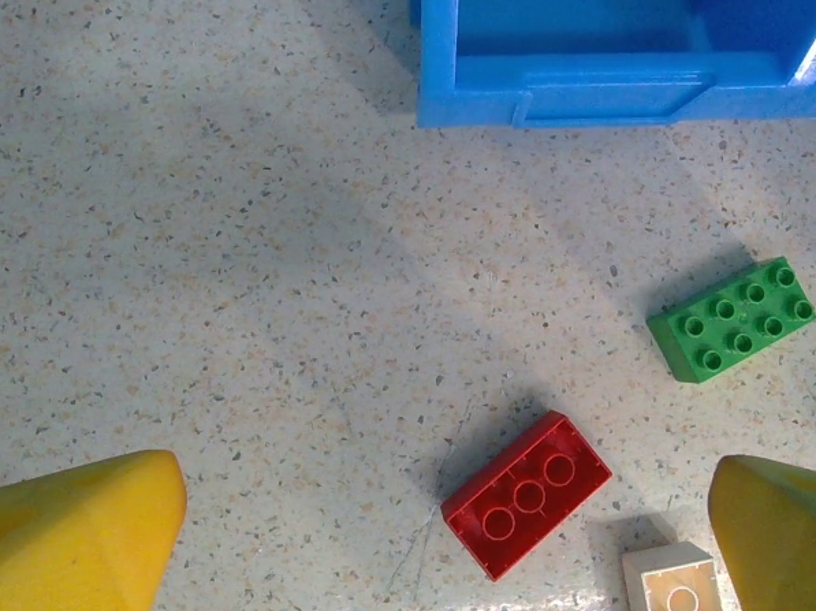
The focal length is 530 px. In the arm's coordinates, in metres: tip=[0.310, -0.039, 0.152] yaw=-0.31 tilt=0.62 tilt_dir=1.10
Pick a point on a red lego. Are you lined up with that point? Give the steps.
Red lego: pixel (539, 480)
Where the gripper would land if lowered straight down: (410, 410)
Gap right in the picture ≈ 0.052 m
Gap up in the picture ≈ -0.027 m
Picture right, in the arm's axes = (cos(yaw), sin(yaw)) = (cos(-0.31), sin(-0.31)) = (0.952, -0.305)
Picture up, in the arm's axes = (-sin(yaw), cos(yaw)) = (0.305, 0.952)
Move = gap right · picture right + gap up · picture up = 0.052 · (0.952, -0.305) + (-0.027) · (0.305, 0.952) = (0.041, -0.042) m
New position = tip + move = (0.310, -0.039) + (0.041, -0.042) = (0.351, -0.081) m
Length of the move = √(0.041² + (-0.042)²) = 0.059 m
Lined up (within 0.02 m)? 0.059 ≥ 0.02, so no
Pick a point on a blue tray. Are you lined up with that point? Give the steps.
Blue tray: pixel (544, 43)
Where the gripper would land if lowered straight down: (410, 410)
Gap right in the picture ≈ 0.063 m
Gap up in the picture ≈ 0.171 m
Picture right, in the arm's axes = (cos(yaw), sin(yaw)) = (cos(-0.31), sin(-0.31)) = (0.952, -0.305)
Picture up, in the arm's axes = (-sin(yaw), cos(yaw)) = (0.305, 0.952)
Move = gap right · picture right + gap up · picture up = 0.063 · (0.952, -0.305) + 0.171 · (0.305, 0.952) = (0.112, 0.144) m
New position = tip + move = (0.310, -0.039) + (0.112, 0.144) = (0.422, 0.105) m
Length of the move = √(0.112² + 0.144²) = 0.182 m
Lined up (within 0.02 m)? 0.182 ≥ 0.02, so no
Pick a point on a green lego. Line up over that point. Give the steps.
Green lego: pixel (757, 308)
Where the gripper would land if lowered straight down: (410, 410)
Gap right in the picture ≈ 0.150 m
Gap up in the picture ≈ 0.044 m
Picture right, in the arm's axes = (cos(yaw), sin(yaw)) = (cos(-0.31), sin(-0.31)) = (0.952, -0.305)
Picture up, in the arm's axes = (-sin(yaw), cos(yaw)) = (0.305, 0.952)
Move = gap right · picture right + gap up · picture up = 0.150 · (0.952, -0.305) + 0.044 · (0.305, 0.952) = (0.156, -0.004) m
New position = tip + move = (0.310, -0.039) + (0.156, -0.004) = (0.466, -0.043) m
Length of the move = √(0.156² + (-0.004)²) = 0.156 m
Lined up to begin with (within 0.02 m)? 0.156 ≥ 0.02, so no
